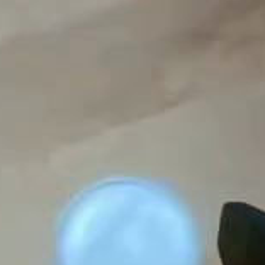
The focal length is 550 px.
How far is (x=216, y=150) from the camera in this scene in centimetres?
17.5

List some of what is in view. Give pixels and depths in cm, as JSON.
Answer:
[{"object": "small orange bottle", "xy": [130, 250], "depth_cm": 10.1}]

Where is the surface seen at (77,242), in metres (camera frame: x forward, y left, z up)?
(0.100, 0.010, -0.020)

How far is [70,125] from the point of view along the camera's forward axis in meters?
0.174

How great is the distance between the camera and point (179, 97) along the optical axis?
0.181m

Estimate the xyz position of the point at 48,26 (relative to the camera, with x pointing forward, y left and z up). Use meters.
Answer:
(0.188, 0.029, 0.037)

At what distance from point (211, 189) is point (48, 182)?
48 mm

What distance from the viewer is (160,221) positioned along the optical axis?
0.337 feet

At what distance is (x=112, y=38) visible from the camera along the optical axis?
18.8cm

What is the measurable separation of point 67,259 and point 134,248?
0.012 m

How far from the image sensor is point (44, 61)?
18.2 cm

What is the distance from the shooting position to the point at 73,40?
0.187 meters

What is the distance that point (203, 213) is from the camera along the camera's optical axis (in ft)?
0.548
